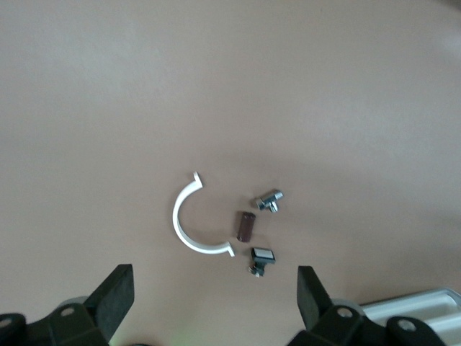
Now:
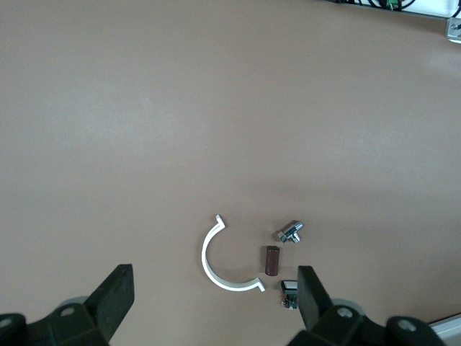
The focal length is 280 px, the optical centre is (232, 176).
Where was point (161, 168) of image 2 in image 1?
[139, 112]
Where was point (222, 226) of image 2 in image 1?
[200, 185]
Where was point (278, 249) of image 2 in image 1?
[254, 216]
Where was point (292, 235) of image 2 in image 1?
[271, 204]
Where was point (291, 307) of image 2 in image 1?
[257, 274]
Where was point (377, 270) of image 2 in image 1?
[347, 248]
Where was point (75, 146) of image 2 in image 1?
[37, 71]
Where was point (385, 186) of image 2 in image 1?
[371, 166]
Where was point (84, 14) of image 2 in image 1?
out of view
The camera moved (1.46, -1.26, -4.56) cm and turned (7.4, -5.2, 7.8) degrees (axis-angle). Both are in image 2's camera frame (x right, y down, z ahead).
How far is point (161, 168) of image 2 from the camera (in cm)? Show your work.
In image 1: (139, 112)
Lens distortion: small
With the camera's turn undone = (139, 112) rotated by (-7.4, 5.2, -7.8) degrees = (163, 161)
Shift in y = 161 − 168 = -7 px, too small to triangulate
Depth by eye ≈ 60.9 cm
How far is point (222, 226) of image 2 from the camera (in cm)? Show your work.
In image 1: (200, 185)
Lens distortion: small
With the camera's turn undone = (200, 185) rotated by (-7.4, 5.2, -7.8) degrees = (229, 224)
Shift in x = 229 − 222 = 7 px, too small to triangulate
Depth by eye ≈ 61.2 cm
